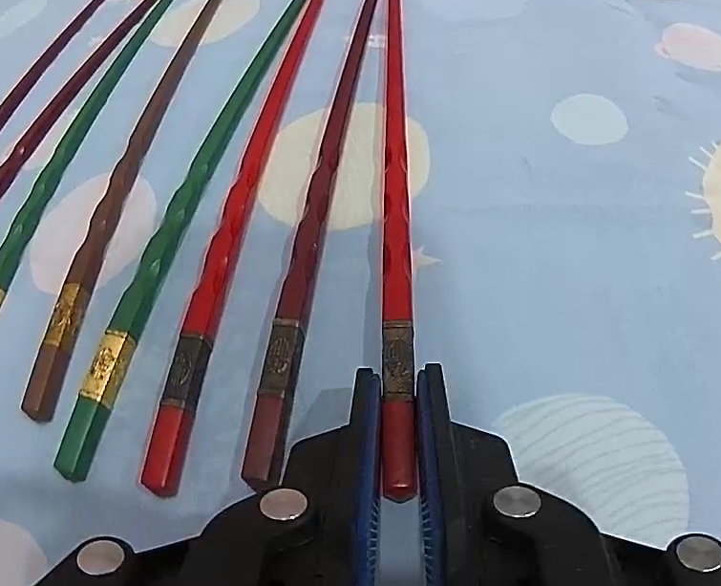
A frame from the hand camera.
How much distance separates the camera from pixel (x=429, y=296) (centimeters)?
15 centimeters
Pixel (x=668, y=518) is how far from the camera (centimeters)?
11 centimeters
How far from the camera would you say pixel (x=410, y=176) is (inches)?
7 inches
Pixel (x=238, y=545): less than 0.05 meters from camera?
no
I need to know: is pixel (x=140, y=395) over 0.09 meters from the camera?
yes
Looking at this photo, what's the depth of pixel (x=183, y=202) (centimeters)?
17 centimeters
